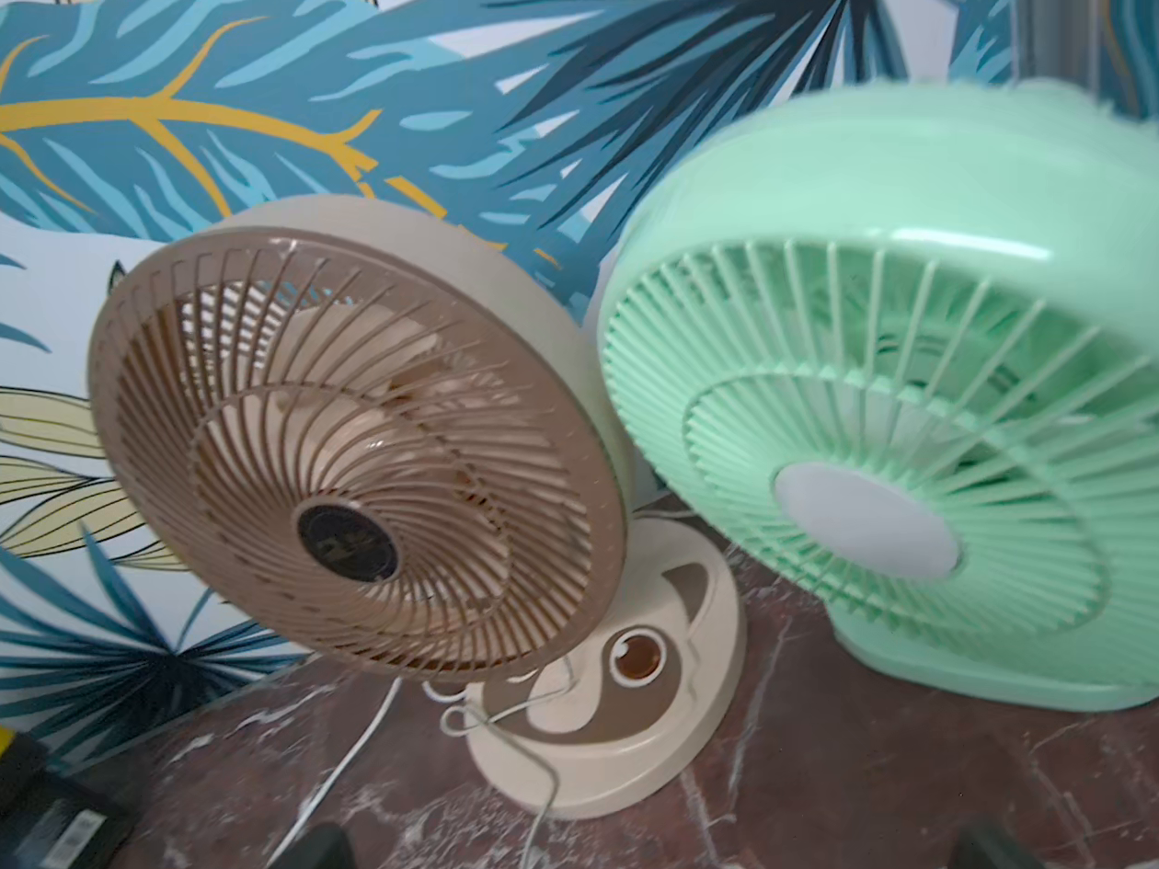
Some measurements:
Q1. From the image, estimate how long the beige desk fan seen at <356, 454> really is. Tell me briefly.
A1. It's 343 millimetres long.

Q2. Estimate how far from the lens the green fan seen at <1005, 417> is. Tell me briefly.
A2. Roughly 136 millimetres.

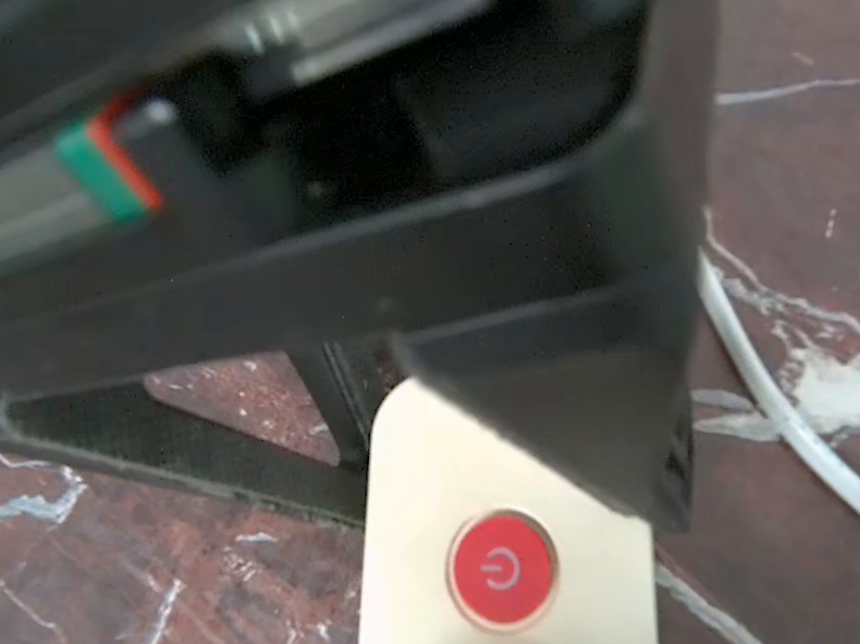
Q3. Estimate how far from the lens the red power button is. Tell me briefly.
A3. Roughly 115 millimetres.

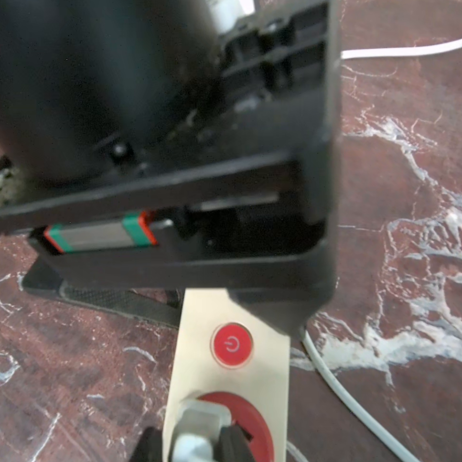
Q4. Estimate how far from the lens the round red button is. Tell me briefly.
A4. Roughly 122 millimetres.

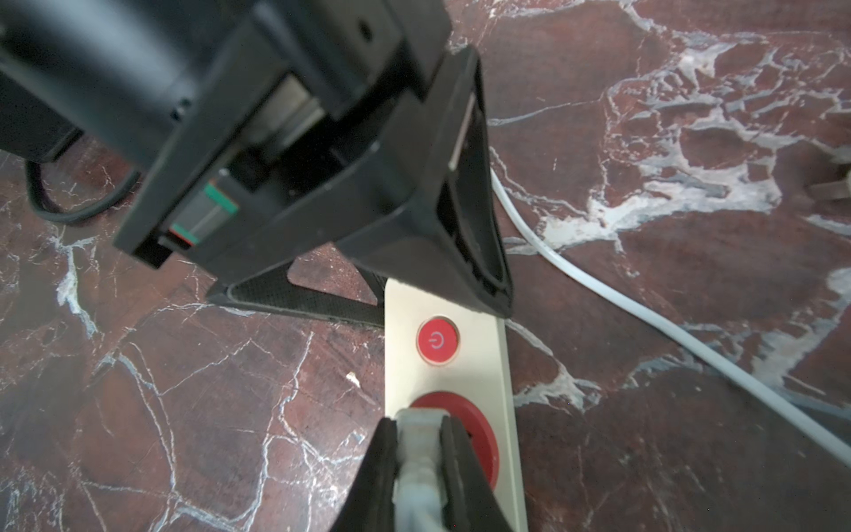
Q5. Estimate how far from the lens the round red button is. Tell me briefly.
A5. Roughly 114 millimetres.

